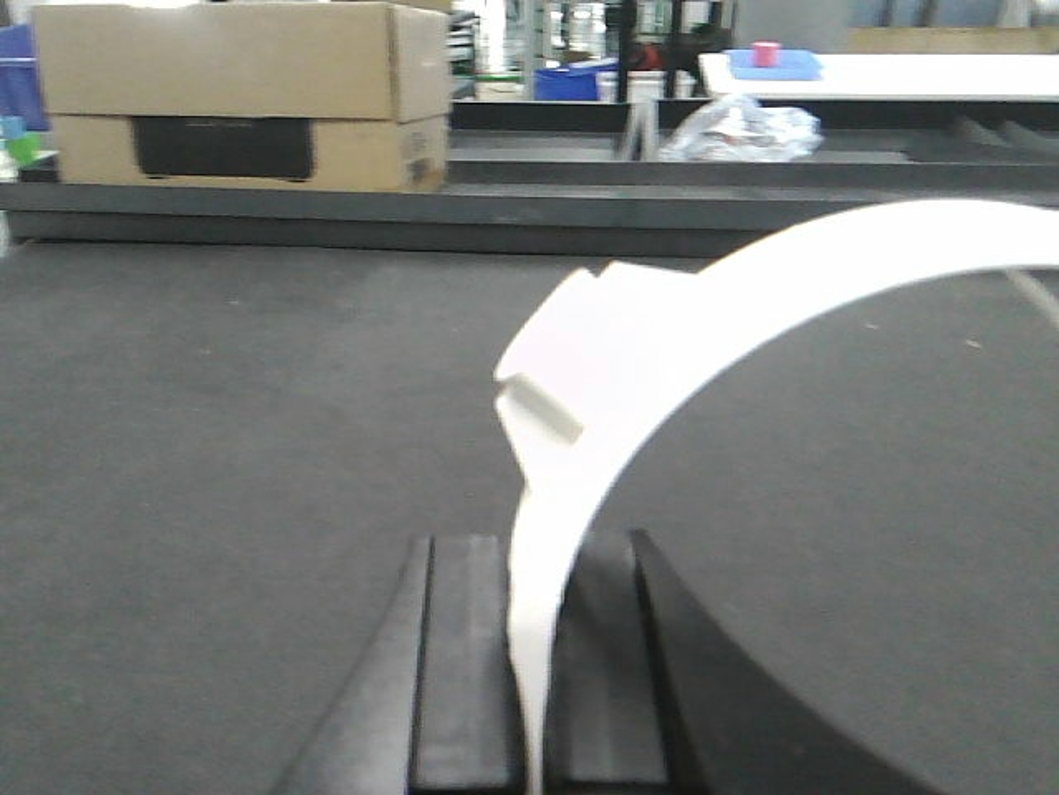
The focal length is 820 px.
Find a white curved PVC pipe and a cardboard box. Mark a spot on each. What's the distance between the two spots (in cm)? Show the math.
White curved PVC pipe: pixel (619, 346), depth ≈ 10.1 cm
Cardboard box: pixel (219, 95), depth ≈ 99.7 cm
Gap in the image plane ≈ 50.7 cm
Depth gap = 99.7 - 10.1 = 89.6 cm
Straight-line distance = √(gap in the image plane² + depth gap²) = √(50.7² + 89.6²) = 102.9 cm
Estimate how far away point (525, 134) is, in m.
1.799
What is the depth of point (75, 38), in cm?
99.6
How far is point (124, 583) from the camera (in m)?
0.546
